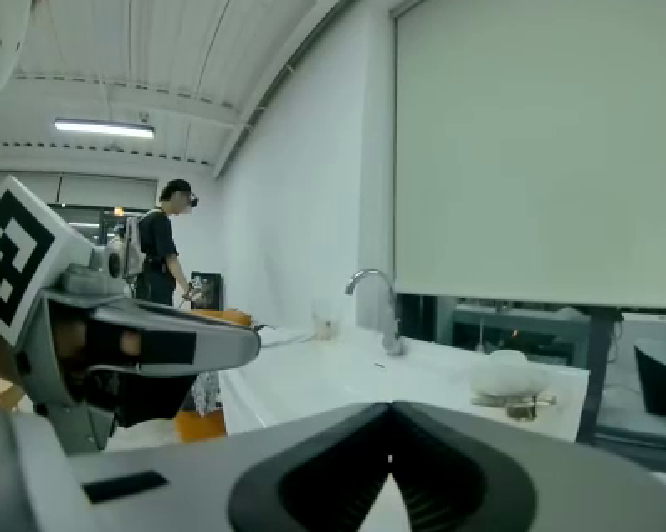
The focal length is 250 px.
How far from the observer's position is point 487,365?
0.43 meters

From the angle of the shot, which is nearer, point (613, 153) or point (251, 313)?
point (613, 153)

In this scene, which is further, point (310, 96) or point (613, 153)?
point (310, 96)

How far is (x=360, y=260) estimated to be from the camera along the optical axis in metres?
0.99

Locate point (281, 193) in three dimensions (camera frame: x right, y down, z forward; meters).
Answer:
(-0.347, -0.479, 1.672)

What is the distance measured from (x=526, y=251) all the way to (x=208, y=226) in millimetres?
4183

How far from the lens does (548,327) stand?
0.92 m

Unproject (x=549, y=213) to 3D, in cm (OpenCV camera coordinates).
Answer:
(59.1, -15.5, 52.5)

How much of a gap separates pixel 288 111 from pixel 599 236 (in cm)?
198.6

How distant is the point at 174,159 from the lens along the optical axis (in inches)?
143.57

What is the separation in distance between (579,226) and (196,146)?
4261mm

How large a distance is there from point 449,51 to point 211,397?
1873 millimetres

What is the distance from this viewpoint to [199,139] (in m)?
3.23

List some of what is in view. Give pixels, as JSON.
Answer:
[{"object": "person", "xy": [166, 245]}]

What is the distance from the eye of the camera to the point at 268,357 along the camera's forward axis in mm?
825

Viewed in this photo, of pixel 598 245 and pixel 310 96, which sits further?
pixel 310 96

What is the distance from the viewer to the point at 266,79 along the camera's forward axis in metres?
1.91

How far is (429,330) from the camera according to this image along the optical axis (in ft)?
3.83
